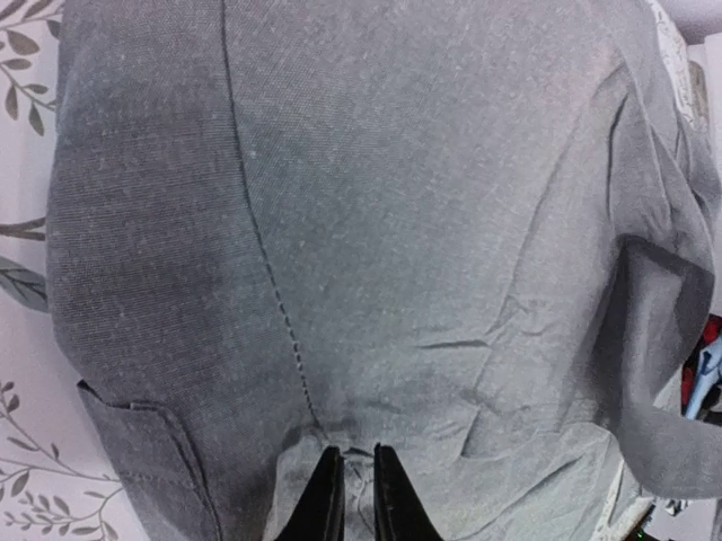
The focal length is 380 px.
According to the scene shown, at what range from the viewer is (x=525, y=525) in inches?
7.36

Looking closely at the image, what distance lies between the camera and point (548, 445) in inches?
7.10

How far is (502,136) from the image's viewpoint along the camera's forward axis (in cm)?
12.2

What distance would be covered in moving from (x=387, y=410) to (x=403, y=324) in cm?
2.8

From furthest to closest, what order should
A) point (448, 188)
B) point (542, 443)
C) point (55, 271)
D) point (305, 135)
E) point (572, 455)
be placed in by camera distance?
point (572, 455)
point (542, 443)
point (448, 188)
point (305, 135)
point (55, 271)

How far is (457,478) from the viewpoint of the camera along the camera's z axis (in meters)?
0.14

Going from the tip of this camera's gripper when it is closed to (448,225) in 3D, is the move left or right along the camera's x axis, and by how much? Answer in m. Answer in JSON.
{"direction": "right", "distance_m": 0.028}

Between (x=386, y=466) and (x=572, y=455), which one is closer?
(x=386, y=466)

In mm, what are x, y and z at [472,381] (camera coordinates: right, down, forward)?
(42, 42, 132)

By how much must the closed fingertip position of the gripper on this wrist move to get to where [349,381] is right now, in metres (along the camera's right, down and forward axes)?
(-0.003, -0.019, 0.012)

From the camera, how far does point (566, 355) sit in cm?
17.2

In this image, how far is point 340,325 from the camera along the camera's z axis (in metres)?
0.10

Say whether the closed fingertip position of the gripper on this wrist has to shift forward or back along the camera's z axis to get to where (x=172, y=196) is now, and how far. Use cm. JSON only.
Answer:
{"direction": "back", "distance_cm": 2.0}

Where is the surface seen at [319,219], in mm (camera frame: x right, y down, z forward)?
(-9, -12, 95)

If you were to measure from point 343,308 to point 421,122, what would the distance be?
57mm

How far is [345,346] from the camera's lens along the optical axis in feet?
0.34

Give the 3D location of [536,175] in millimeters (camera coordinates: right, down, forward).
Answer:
(69, -35, 136)

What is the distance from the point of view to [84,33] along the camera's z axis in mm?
60

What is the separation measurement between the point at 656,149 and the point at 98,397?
311 millimetres

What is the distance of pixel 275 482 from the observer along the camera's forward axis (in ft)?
0.33

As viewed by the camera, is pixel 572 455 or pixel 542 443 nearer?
pixel 542 443

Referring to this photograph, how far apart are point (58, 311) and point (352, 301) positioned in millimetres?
74

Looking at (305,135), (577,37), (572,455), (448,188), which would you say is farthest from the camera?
(572,455)

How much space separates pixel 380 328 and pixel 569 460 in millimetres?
189

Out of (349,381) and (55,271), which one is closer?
(55,271)

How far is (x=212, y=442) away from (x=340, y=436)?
0.04 m

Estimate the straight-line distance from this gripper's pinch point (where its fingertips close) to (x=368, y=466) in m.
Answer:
0.03
